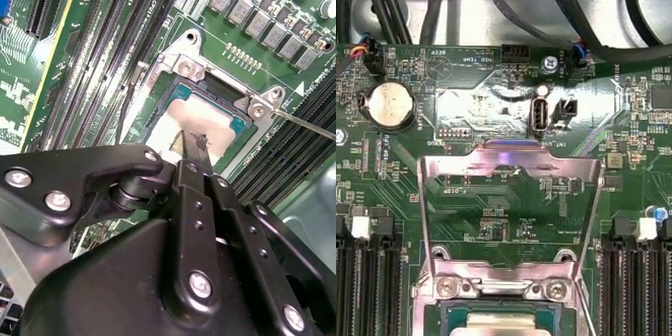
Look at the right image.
From the motherboard at (x=647, y=132) to the surface at (x=642, y=320) it is 83 mm.
The distance between the lens and the surface at (x=545, y=56) is 188 mm.
Measured from the camera, the cpu at (x=494, y=330) is 161 mm away.
The camera sees the motherboard at (x=647, y=132) at a depth of 185 mm.
The estimated depth of the surface at (x=499, y=329) from the camera is 161 mm.
